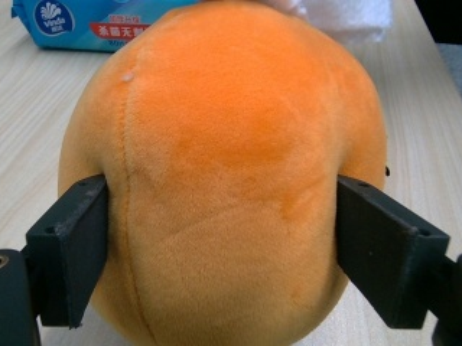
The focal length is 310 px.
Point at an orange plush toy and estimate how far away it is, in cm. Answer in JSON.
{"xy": [225, 118], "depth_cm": 6.9}
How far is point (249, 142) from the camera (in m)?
0.067
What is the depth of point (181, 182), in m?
0.068
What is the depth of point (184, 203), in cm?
6.8
